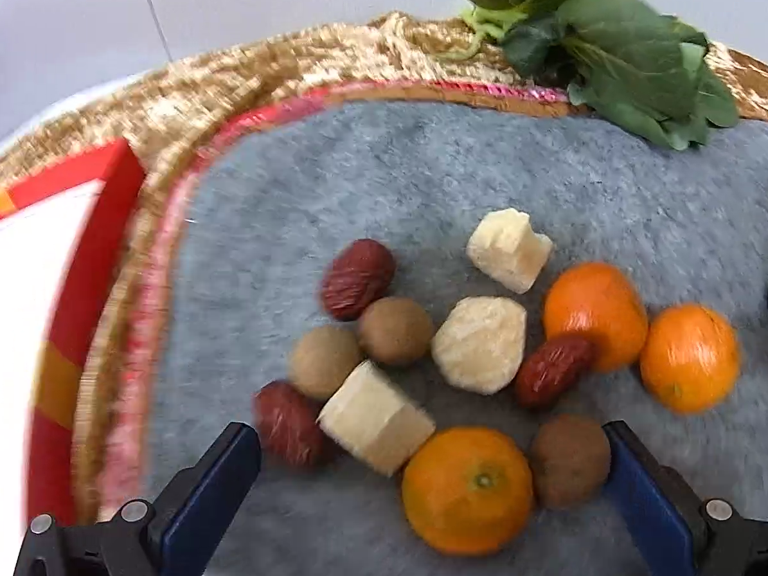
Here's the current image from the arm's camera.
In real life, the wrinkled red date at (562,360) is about 2.6 cm long.
